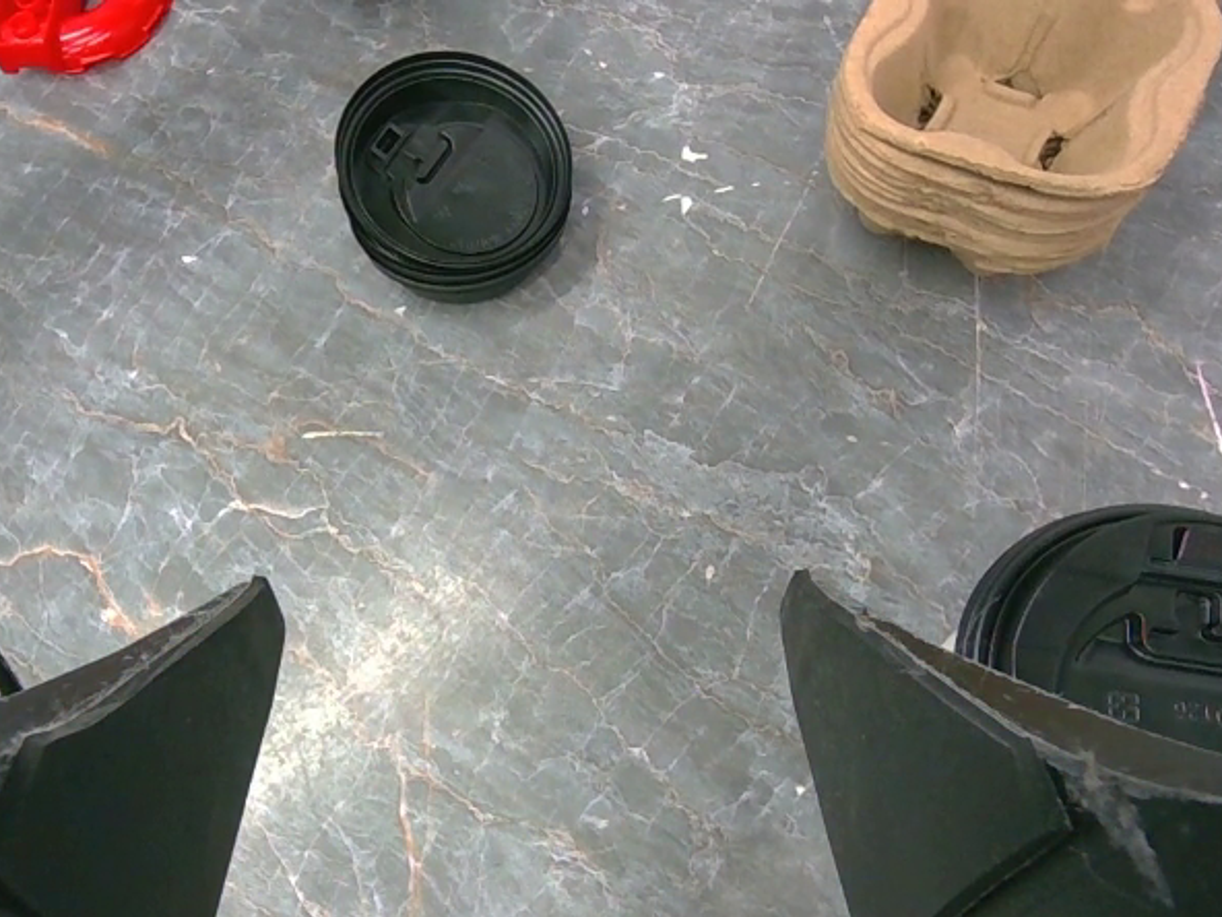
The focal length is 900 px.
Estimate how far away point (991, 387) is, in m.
0.335
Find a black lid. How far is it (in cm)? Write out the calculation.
Position in the image: (455, 155)
Endpoints: (339, 176), (570, 176)
Size in pixels = 570 − 339 = 231 px
Actual size ≈ 9.1 cm
Depth = focal length × actual size ÷ size in pixels = 900 × 9.1 ÷ 231 = 35.5 cm
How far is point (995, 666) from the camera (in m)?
0.198
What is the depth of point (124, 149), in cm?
42.7
